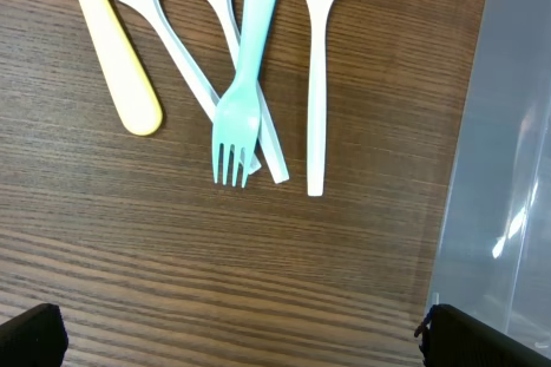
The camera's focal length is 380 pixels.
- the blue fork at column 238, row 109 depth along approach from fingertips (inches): 5.3
